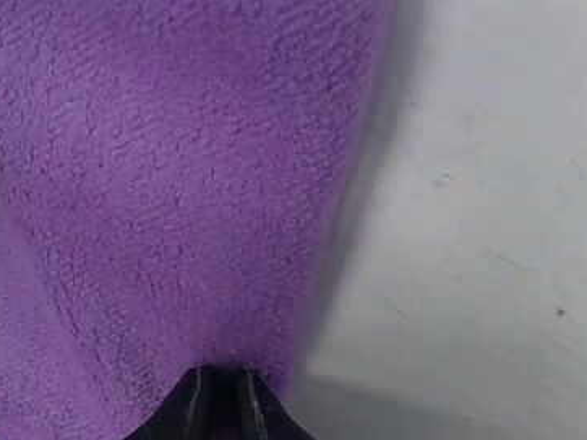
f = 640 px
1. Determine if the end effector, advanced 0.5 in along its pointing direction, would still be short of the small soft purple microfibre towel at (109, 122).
yes
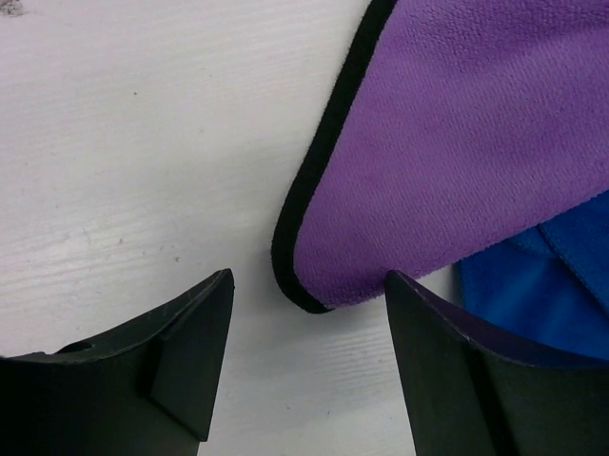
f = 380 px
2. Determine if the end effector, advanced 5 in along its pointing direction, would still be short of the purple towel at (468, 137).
no
